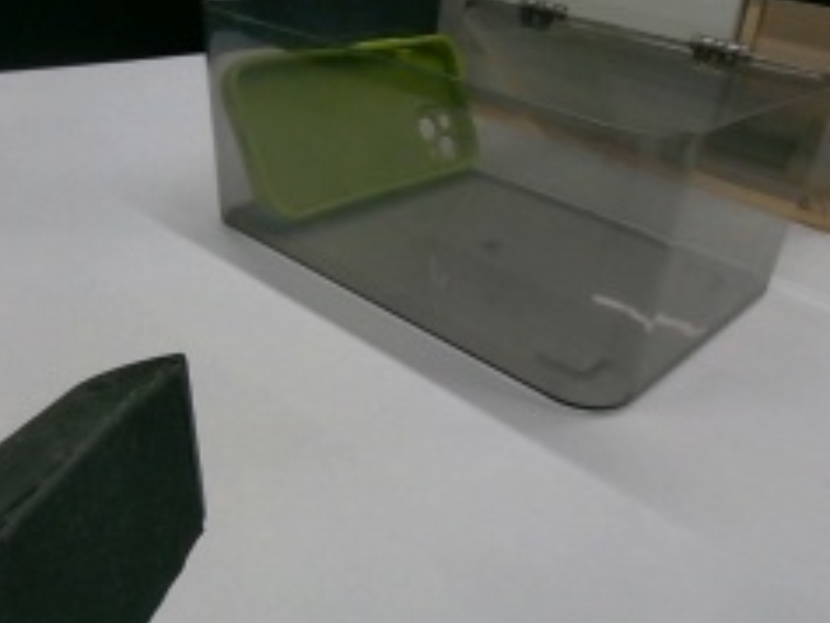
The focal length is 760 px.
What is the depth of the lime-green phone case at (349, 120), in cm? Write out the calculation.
Actual span ≈ 5.6 cm
Opposite edges: (329, 47), (372, 198)
Span in the image = √((372 − 329)² + (198 − 47)²) = 157 px
Depth = focal length × actual span ÷ span in the image = 760 × 5.6 ÷ 157 = 27.1 cm
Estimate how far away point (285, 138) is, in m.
0.307
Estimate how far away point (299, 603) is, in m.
0.183
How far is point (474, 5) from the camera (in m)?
0.418
